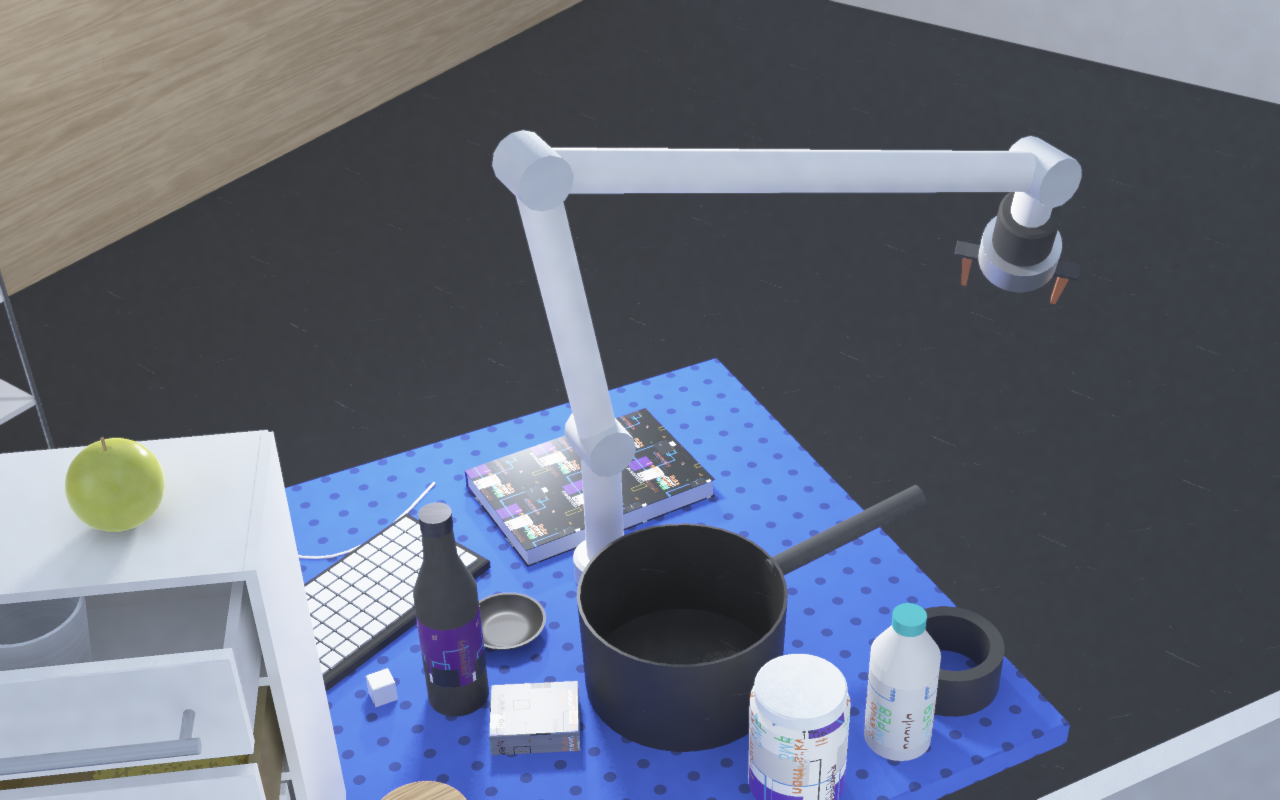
Query: Find the distance between the bottle @ [902, 687] and the camera. (Unit: centimeters)
Result: 140 centimetres
Query: Measured from the camera, is the book @ [552, 488] farther than the block @ [381, 687]? Answer yes or no.
Result: Yes
Query: what depth is pixel [1150, 730] at
(Unit: centimeters)
Result: 243 centimetres
Query: From the camera's point of view, how much farther is pixel [212, 176] than the pot @ [693, 620]? (Unit: centimeters)
Result: 235 centimetres
Query: For this image, determine the depth of pixel [370, 607]. (Unit: centimeters)
Result: 161 centimetres
Query: Compute the depth difference, pixel [518, 546] minus pixel [449, 661]. (Unit: centimeters)
Result: 23 centimetres
